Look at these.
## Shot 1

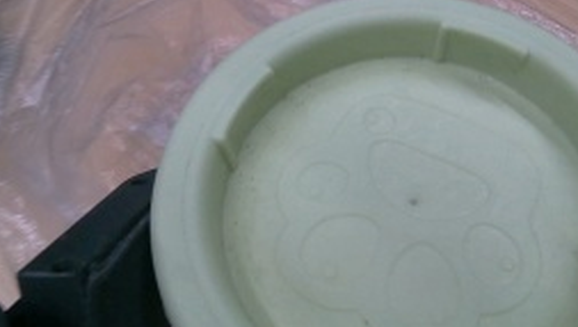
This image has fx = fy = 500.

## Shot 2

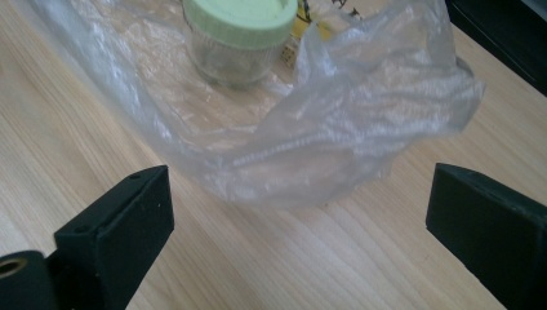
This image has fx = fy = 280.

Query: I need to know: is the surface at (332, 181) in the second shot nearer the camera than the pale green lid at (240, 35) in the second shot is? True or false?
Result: False
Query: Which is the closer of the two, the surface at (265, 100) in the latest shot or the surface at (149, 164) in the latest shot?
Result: That would be the surface at (149, 164) in the latest shot.
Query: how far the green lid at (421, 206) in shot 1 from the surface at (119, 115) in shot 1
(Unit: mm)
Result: approx 260 mm
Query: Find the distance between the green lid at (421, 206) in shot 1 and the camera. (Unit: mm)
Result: Looks like 78 mm.
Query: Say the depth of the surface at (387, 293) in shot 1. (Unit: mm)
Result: Roughly 73 mm from the viewpoint.
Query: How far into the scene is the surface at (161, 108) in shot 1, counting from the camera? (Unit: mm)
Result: Around 301 mm.
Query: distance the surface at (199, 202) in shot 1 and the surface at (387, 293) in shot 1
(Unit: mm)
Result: 31 mm or so.
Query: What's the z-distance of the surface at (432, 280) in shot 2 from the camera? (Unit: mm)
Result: Roughly 212 mm from the viewpoint.
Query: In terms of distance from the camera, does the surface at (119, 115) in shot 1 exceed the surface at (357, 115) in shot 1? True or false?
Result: True
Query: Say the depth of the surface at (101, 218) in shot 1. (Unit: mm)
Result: Roughly 76 mm from the viewpoint.
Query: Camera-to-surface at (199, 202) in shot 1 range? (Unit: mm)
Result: I'd estimate 75 mm.
